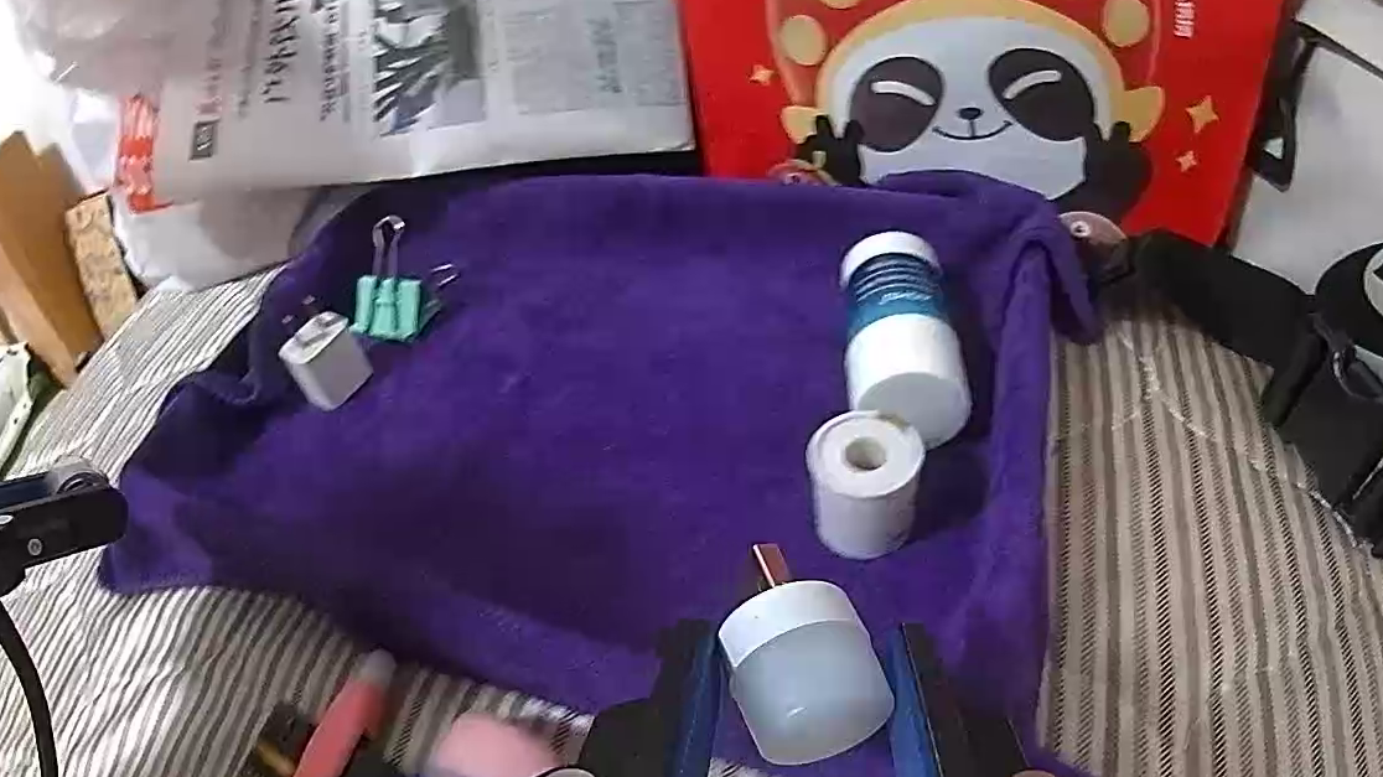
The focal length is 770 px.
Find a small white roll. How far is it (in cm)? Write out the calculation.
Position in the image: (865, 482)
Edges: (847, 558), (872, 413)
Size in pixels = sqrt((872 - 847)^2 + (558 - 413)^2) = 147 px
Actual size ≈ 4.1 cm
Depth = focal length * actual size / size in pixels = 770 * 4.1 / 147 = 21.5 cm
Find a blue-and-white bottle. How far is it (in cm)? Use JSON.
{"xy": [900, 333], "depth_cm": 22.5}
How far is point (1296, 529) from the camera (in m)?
0.213
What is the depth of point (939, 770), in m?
0.078
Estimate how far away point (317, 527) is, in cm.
23.6
